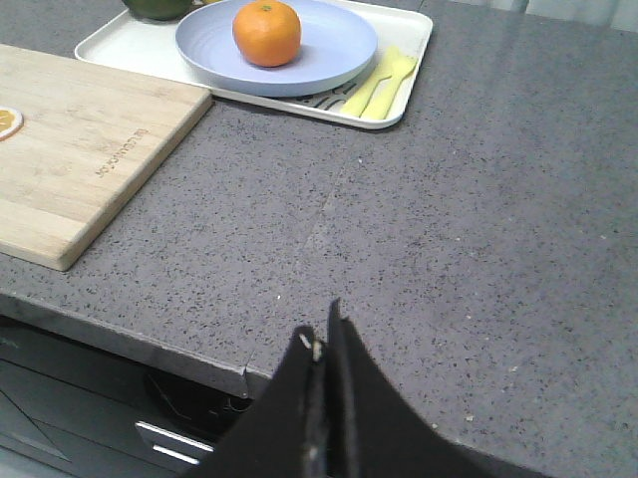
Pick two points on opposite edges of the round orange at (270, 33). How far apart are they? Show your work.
Actual size ~ 7.1 cm
Opposite edges: (233, 33), (300, 33)
Size in the image = 300 - 233 = 67 px
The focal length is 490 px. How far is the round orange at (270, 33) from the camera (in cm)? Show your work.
Depth = focal length * actual size / size in the image = 490 * 7.1 / 67 = 51.9 cm
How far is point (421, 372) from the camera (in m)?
0.316
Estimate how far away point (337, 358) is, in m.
0.095
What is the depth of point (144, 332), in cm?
33.0
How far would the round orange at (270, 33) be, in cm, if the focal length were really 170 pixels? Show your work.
Depth = focal length * actual size / size in the image = 170 * 7.1 / 67 = 18.0 cm
